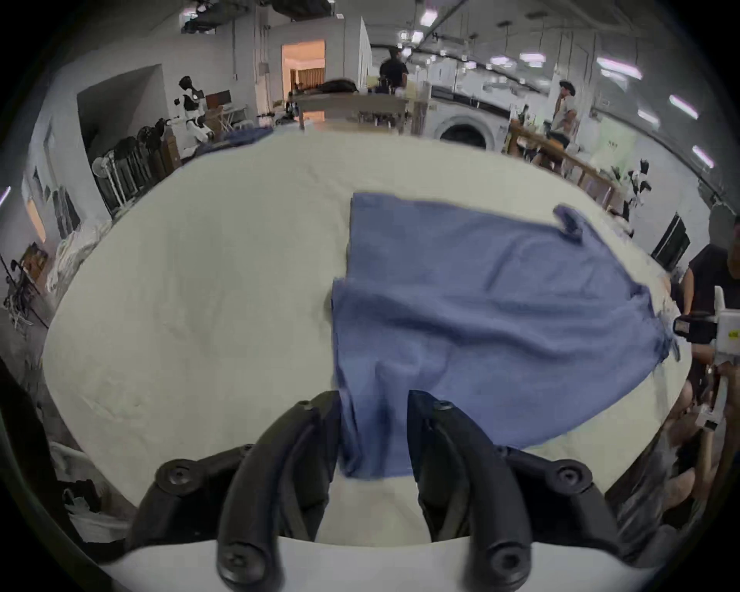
pixel (348, 277) z-depth (inches): 8.5
camera-to-pixel (345, 211) distance (inches): 11.5
closest to lens, pixel (400, 267) or pixel (517, 127): pixel (400, 267)
farther target (pixel (208, 239), pixel (487, 209)): pixel (487, 209)
sensor-to-pixel (324, 240) distance (inches): 9.8
